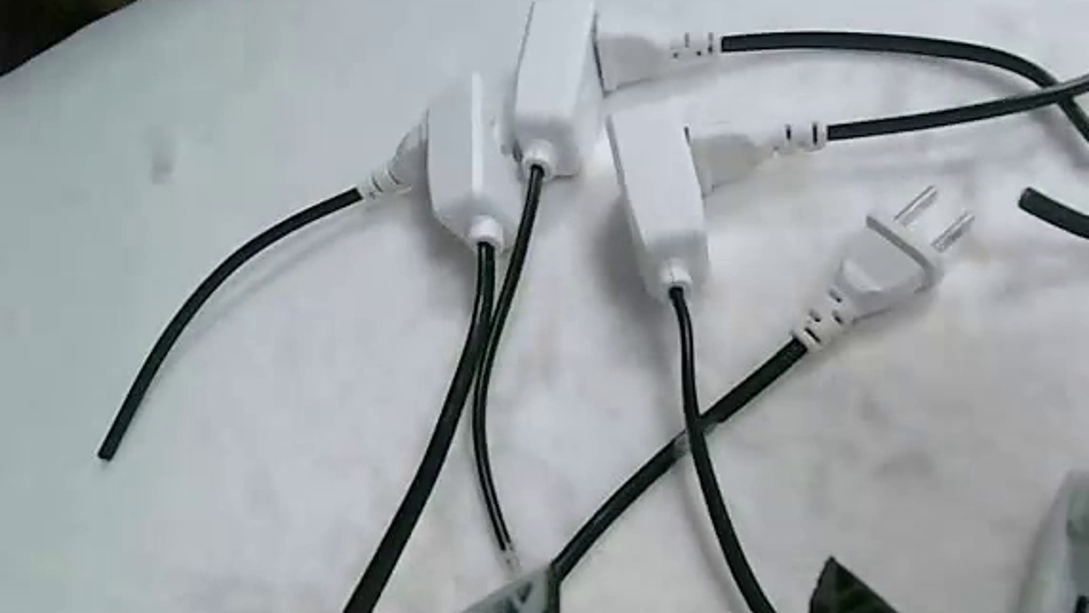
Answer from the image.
**Can the hand, opened 1.7 inches, get around the white plug at (657, 179)?**
yes

**Quick one: depth of the white plug at (657, 179)? I need it in inches.**
8.9 inches

